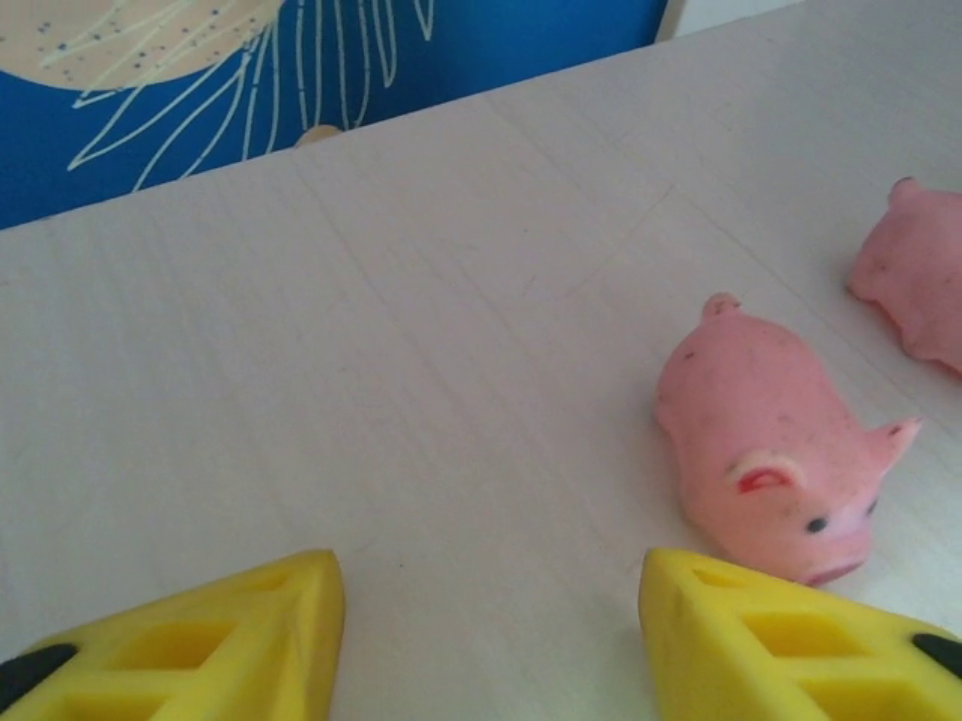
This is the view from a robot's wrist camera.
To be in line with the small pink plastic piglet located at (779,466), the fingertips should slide 4 centimetres right.
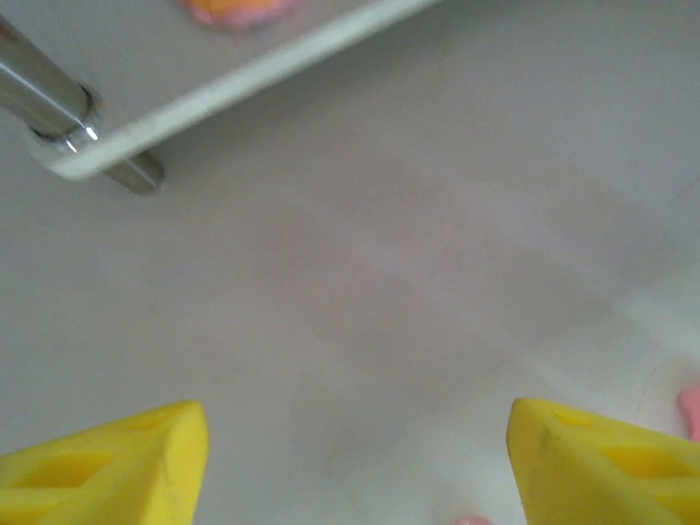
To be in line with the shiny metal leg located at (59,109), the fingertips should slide 11 centimetres left.
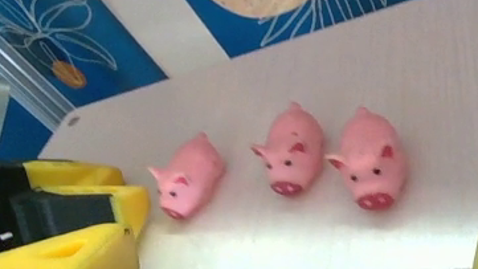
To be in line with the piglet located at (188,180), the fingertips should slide 6 centimetres left.
